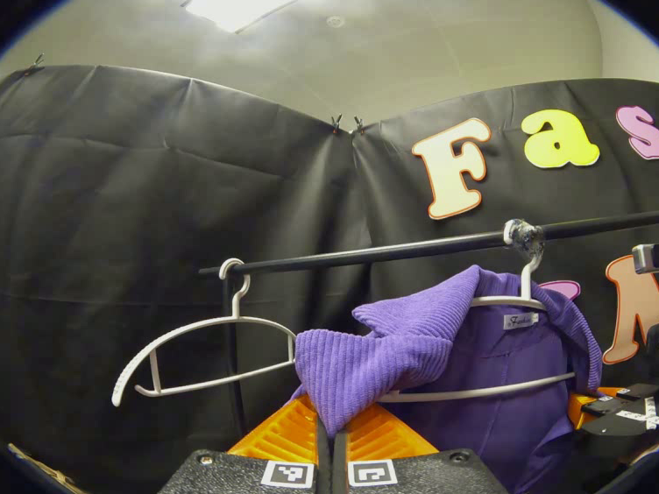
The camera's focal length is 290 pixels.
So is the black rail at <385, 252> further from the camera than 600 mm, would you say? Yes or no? no
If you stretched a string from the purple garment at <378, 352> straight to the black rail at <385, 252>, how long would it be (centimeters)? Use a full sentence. Measured point to point, the purple garment at <378, 352> and the black rail at <385, 252> are 16.9 cm apart.
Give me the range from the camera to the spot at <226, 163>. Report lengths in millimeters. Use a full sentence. From the viewpoint of this photo, the spot at <226, 163> is 634 mm away.
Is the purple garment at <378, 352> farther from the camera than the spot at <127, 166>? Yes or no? no
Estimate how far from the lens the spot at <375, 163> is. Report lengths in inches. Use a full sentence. From where the picture was taken, the spot at <375, 163> is about 37.5 in away.
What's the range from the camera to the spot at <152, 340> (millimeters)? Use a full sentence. The camera sees the spot at <152, 340> at a depth of 429 mm.
